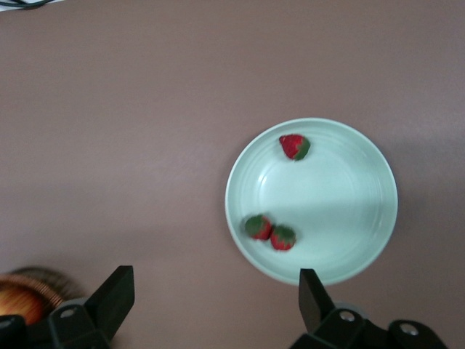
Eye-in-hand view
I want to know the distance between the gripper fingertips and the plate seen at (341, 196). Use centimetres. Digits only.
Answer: 23
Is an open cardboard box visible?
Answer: no
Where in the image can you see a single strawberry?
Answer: (294, 146)
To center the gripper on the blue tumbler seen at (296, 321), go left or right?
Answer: not found
